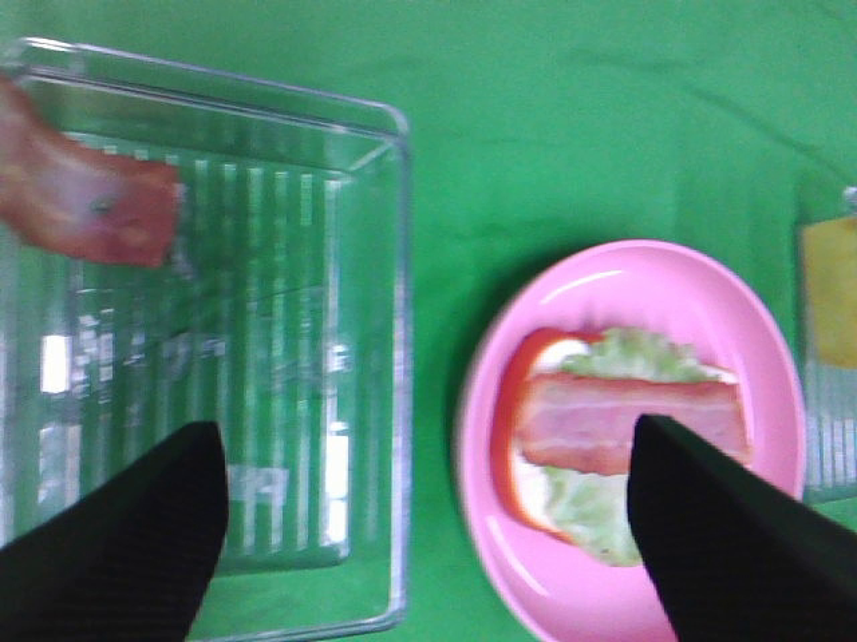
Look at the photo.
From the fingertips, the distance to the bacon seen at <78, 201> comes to 19.1 cm.
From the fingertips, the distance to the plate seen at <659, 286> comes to 26.3 cm.
